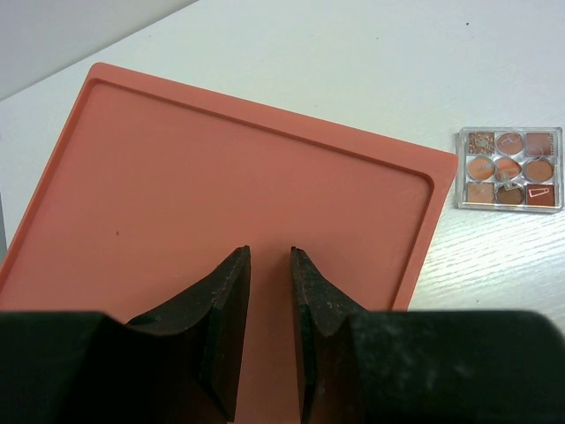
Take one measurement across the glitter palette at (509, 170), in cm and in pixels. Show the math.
Real size ≈ 6.6 cm
Edges: (509, 128), (509, 210)
Size in pixels = 210 − 128 = 82 px
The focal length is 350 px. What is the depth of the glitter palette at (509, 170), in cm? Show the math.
Depth = focal length × real size / size in pixels = 350 × 6.6 / 82 = 28.2 cm
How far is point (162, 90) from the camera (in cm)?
17.6
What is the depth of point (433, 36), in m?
0.300
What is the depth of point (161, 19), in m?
0.372
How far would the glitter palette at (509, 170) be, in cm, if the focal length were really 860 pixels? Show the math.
Depth = focal length × real size / size in pixels = 860 × 6.6 / 82 = 69.2 cm
